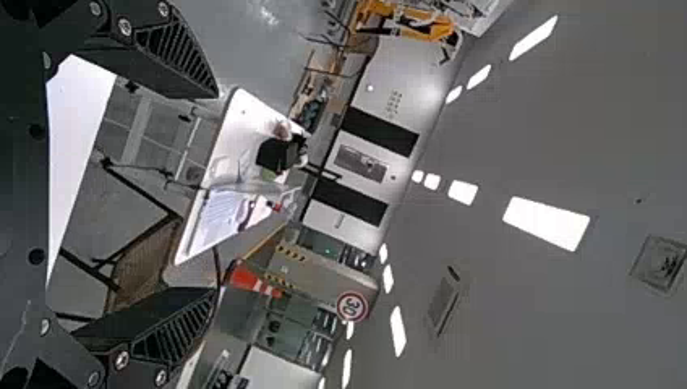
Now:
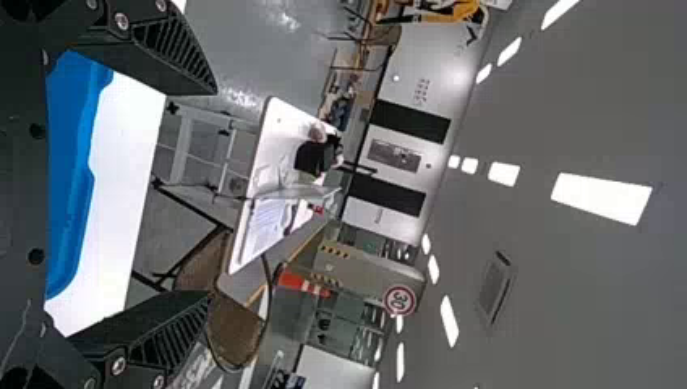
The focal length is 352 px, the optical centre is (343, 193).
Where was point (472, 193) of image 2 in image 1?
[432, 208]
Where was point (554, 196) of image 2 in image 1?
[506, 218]
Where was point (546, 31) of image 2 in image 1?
[515, 63]
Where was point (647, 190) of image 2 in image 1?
[585, 220]
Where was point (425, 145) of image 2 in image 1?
[392, 156]
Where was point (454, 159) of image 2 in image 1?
[418, 174]
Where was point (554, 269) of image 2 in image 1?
[499, 287]
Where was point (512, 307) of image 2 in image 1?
[458, 320]
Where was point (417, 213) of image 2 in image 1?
[378, 222]
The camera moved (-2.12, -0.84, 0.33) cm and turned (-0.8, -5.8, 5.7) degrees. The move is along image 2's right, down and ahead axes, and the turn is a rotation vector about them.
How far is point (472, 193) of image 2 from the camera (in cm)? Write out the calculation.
Same point in image 1: (432, 208)
Lens distortion: small
Without the rotation = (432, 208) rotated by (0.8, 5.8, -5.7) degrees = (472, 192)
Parallax in y = 192 − 193 = -1 px, too small to triangulate
Depth ≈ 639.9 cm
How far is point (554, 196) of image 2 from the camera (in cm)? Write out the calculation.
Same point in image 1: (506, 218)
Lens distortion: small
Without the rotation = (506, 218) rotated by (0.8, 5.8, -5.7) degrees = (553, 195)
Parallax in x = 553 − 554 = -1 px, too small to triangulate
Depth ≈ 334.0 cm
